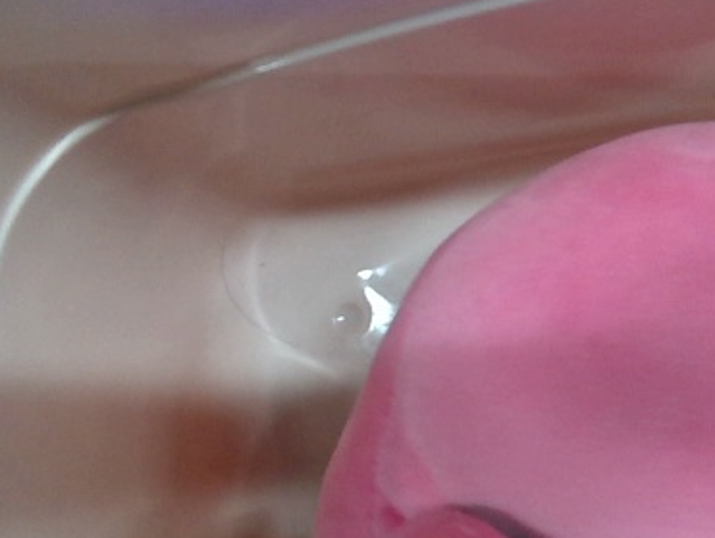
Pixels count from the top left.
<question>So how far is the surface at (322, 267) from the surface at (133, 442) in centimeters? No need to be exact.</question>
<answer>7 centimeters</answer>
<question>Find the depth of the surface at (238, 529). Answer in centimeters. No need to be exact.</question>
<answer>23 centimeters</answer>
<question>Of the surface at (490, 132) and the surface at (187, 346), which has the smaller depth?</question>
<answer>The surface at (490, 132)</answer>
